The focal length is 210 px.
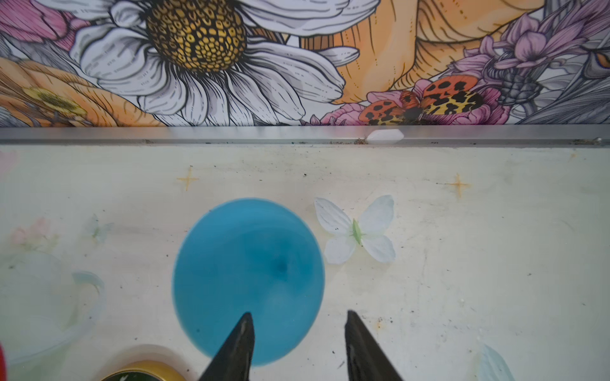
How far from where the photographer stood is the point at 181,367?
0.258m

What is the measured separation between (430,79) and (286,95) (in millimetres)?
172

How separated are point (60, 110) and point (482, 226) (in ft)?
2.093

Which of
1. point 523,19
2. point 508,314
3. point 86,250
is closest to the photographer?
point 523,19

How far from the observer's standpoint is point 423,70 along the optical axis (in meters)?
0.236

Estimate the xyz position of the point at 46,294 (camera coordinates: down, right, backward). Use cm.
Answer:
(12.0, -35.1, -29.6)

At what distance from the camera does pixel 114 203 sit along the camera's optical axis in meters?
0.319

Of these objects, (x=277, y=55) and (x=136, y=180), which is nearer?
(x=277, y=55)

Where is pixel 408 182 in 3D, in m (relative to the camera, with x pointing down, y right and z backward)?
(-0.024, 0.148, -0.287)

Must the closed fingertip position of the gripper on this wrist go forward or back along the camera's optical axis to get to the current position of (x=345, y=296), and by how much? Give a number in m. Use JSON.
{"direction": "forward", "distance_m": 0.167}

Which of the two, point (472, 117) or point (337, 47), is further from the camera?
point (472, 117)

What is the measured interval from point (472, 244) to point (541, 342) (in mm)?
112

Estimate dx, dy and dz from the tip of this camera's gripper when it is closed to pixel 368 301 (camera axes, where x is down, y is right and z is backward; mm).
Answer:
(63, 85, -163)

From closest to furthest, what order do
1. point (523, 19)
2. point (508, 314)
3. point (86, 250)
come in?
1. point (523, 19)
2. point (508, 314)
3. point (86, 250)

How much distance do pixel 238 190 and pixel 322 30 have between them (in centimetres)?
20.3

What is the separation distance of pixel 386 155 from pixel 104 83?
1.268 ft

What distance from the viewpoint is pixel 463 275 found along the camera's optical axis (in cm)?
25.6

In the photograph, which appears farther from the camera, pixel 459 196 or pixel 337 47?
pixel 459 196

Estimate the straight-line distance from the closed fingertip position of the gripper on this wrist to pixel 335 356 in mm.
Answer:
198

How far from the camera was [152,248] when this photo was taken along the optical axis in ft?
0.977

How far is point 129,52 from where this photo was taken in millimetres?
233

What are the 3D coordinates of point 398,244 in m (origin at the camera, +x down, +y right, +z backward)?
(0.051, 0.126, -0.270)

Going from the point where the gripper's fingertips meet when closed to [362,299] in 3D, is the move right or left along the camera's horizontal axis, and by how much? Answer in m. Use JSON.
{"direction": "right", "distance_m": 0.078}

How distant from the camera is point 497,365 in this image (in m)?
0.232

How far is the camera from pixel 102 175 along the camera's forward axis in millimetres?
333

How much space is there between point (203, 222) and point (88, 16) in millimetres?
235

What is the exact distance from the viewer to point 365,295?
0.852ft
